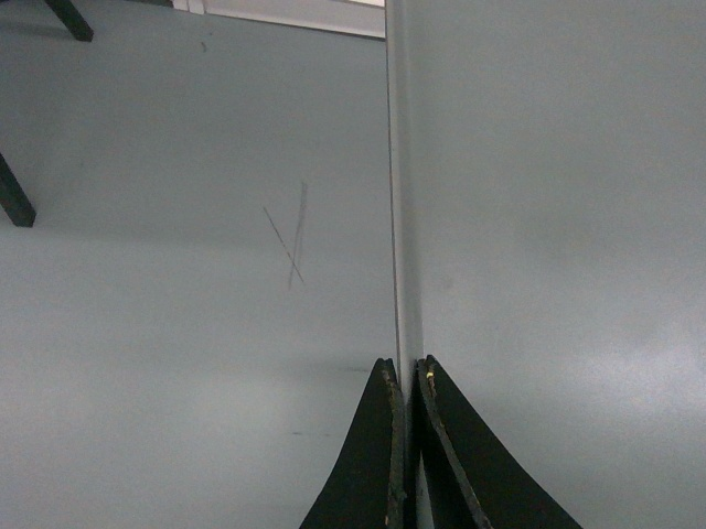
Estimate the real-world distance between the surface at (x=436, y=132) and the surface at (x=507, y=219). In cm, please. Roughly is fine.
The distance from the surface at (x=436, y=132) to the surface at (x=507, y=219) is 3 centimeters.

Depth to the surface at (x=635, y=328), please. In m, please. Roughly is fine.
The surface at (x=635, y=328) sits 0.12 meters from the camera.

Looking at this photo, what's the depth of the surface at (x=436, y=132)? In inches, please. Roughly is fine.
From where the picture was taken, the surface at (x=436, y=132) is about 5 inches away.

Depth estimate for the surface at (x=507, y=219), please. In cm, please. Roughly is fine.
The camera is separated from the surface at (x=507, y=219) by 12 centimeters.

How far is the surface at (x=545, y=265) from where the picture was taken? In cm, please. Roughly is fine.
Measured from the camera, the surface at (x=545, y=265) is 12 centimeters away.

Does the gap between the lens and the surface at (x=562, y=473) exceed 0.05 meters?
Yep.

